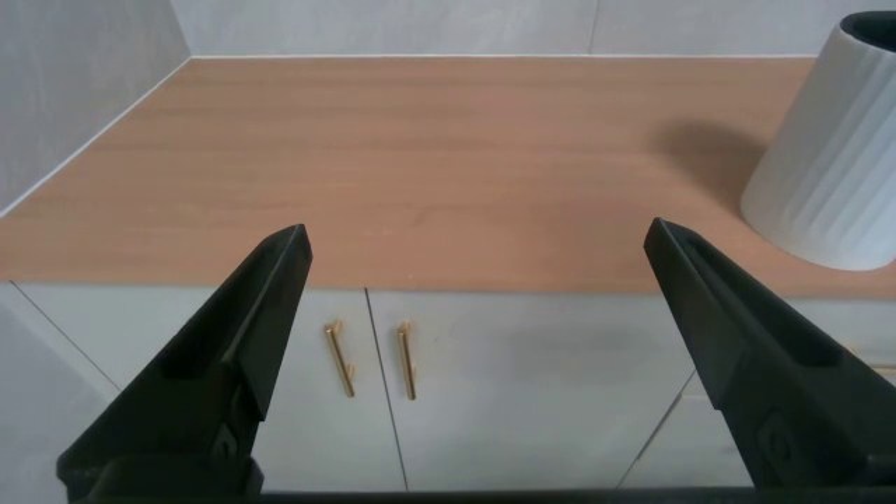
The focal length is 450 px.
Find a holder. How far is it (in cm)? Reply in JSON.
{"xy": [826, 154], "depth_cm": 40.3}
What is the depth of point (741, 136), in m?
0.645
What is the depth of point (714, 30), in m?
0.836
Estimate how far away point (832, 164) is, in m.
0.401
